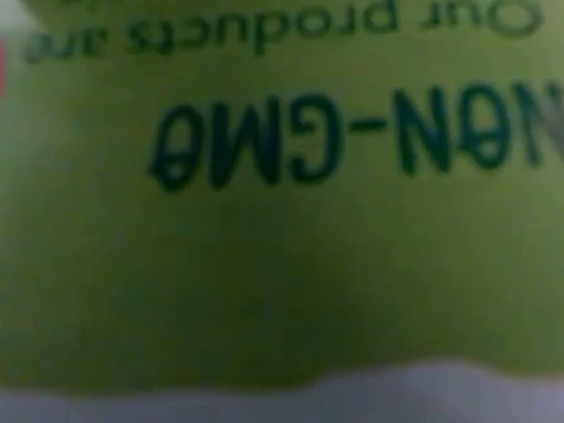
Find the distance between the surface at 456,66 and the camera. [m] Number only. 0.049
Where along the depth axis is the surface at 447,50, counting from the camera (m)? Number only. 0.050
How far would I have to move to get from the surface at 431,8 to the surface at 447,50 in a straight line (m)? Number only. 0.006
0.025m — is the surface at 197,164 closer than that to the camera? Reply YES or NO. NO.
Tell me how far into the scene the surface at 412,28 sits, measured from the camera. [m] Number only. 0.051
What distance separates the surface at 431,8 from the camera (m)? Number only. 0.051
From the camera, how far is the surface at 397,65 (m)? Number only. 0.050
